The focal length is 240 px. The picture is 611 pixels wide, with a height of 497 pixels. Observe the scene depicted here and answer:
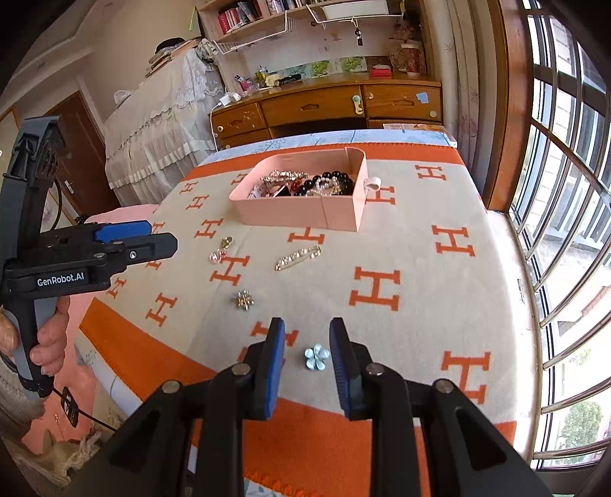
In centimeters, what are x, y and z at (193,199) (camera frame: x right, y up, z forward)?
(-24.2, 13.8, 44.8)

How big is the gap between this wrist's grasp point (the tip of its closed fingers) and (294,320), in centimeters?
8.8

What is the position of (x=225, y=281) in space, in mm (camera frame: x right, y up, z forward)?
(-98, -21, 270)

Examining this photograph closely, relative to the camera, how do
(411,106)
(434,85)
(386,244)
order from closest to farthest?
(386,244)
(434,85)
(411,106)

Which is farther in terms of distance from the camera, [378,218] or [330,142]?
[330,142]

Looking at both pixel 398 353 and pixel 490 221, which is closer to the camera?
pixel 398 353

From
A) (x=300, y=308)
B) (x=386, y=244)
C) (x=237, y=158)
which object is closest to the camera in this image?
(x=300, y=308)

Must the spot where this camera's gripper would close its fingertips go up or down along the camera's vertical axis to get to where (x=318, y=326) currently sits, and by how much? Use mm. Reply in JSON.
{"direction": "down", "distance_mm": 20}

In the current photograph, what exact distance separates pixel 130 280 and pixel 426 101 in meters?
1.123

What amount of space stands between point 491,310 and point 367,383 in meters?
0.177

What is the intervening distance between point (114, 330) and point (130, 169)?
5.966ft

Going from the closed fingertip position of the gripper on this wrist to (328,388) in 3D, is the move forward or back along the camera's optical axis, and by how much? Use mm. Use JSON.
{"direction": "forward", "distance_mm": 38}

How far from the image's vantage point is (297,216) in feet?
0.928

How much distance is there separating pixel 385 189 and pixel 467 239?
0.454 ft

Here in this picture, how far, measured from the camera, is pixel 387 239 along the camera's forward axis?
0.821ft

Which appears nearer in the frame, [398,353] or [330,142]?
[398,353]

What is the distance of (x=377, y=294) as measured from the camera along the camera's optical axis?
21.1 centimetres

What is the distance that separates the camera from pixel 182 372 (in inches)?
7.97

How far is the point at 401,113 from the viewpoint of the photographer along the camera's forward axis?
0.780 m

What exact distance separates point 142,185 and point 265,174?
5.688 ft

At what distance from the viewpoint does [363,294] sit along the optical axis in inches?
8.44

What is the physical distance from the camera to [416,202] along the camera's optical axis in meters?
0.277

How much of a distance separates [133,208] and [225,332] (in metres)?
1.118

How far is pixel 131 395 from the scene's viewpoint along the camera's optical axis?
0.622 ft

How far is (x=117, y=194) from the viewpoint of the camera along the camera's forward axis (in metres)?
1.746

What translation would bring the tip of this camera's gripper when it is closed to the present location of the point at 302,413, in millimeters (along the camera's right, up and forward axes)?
(-4, -82, 29)

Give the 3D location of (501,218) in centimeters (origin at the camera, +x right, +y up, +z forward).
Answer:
(74.7, 17.4, 65.3)
